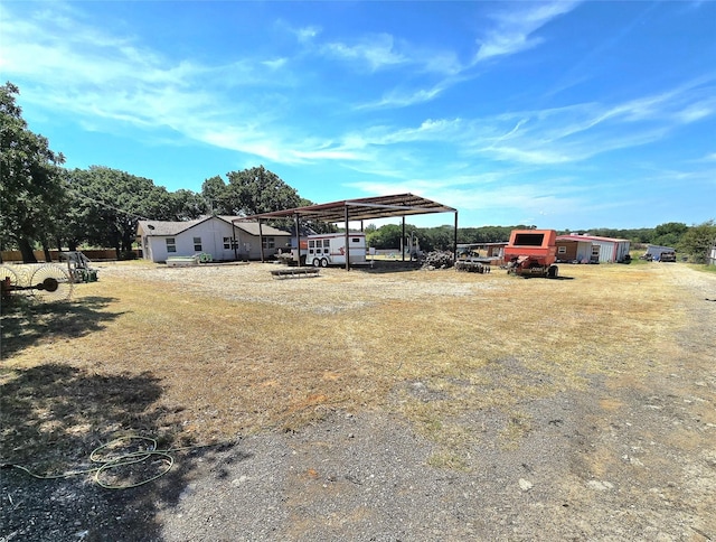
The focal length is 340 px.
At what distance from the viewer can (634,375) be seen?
516 cm

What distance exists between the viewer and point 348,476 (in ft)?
9.66

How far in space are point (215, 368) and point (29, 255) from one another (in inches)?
827

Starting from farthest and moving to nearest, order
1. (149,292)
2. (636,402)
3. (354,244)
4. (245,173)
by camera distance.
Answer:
(245,173) > (354,244) > (149,292) > (636,402)

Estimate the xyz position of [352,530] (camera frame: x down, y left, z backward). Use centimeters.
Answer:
(182, 4, -238)

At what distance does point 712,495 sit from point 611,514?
3.16 feet

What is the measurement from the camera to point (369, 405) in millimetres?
4191

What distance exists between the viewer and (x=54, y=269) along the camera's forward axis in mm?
13594

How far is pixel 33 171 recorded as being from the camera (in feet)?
27.1

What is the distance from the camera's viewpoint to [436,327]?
7918 mm

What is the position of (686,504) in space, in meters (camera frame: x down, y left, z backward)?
(1.78, -2.51, -2.58)

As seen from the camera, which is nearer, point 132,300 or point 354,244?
point 132,300

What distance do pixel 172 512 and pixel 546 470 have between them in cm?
309

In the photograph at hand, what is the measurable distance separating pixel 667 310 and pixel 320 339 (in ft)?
34.1

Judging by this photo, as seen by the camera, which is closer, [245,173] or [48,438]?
[48,438]

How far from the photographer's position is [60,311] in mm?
9125

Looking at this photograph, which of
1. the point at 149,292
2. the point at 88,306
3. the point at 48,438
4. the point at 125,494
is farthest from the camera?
the point at 149,292

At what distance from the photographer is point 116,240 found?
37938 millimetres

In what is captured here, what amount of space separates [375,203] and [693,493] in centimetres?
2221

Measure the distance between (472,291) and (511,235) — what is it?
8.57 meters

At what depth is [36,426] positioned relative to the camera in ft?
12.0

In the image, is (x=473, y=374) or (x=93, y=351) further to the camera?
(x=93, y=351)

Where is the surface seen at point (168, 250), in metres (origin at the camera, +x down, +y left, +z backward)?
(-1.93, 17.69, -31.53)
